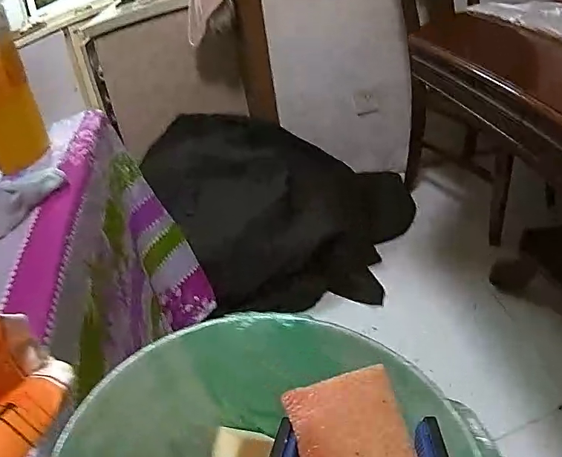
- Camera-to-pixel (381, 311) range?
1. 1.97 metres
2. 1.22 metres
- 2
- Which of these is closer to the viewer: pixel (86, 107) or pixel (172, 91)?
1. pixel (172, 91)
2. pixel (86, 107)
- 1
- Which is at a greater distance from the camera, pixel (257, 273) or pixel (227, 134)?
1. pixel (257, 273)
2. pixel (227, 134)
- 2
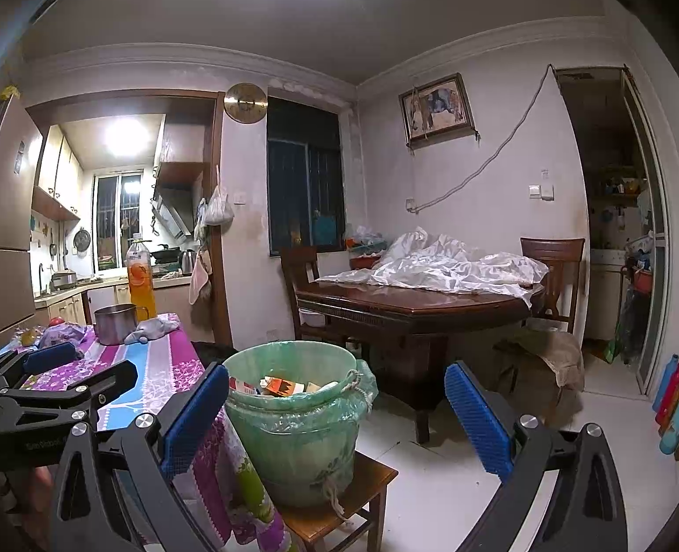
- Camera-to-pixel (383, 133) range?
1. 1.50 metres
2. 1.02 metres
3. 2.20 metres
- 3
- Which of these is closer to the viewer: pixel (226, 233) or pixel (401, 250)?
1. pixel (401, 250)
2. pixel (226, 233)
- 2
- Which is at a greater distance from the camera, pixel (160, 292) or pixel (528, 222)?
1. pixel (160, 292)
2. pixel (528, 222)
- 1
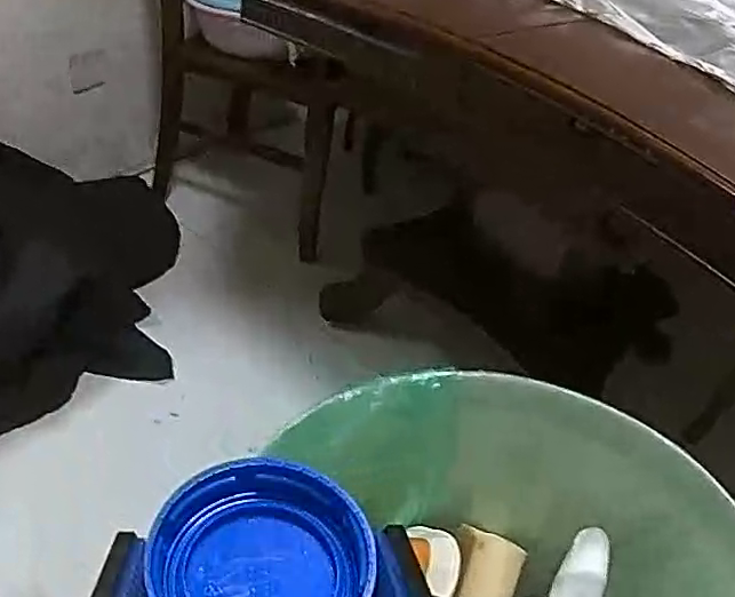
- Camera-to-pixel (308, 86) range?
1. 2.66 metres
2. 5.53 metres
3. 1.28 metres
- 3
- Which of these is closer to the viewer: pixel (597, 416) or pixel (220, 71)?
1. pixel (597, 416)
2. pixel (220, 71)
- 1
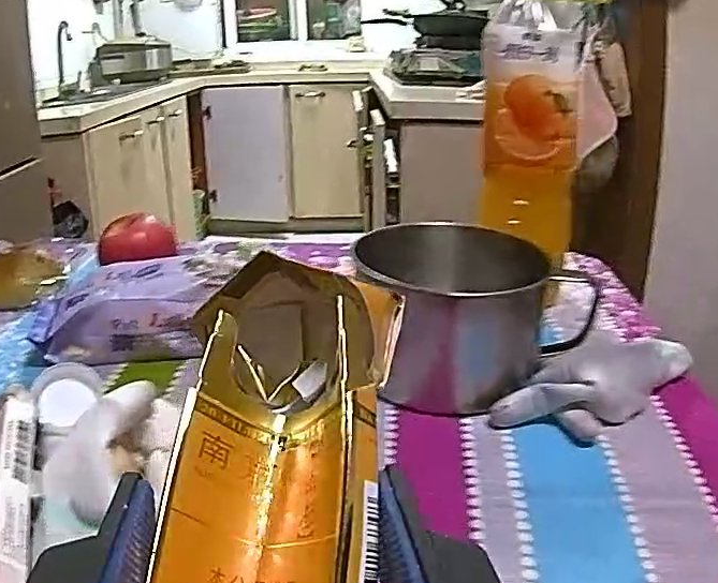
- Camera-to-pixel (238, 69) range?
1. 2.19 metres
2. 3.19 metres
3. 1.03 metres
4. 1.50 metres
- 2
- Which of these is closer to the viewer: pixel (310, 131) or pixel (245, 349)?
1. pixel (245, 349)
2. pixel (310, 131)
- 1
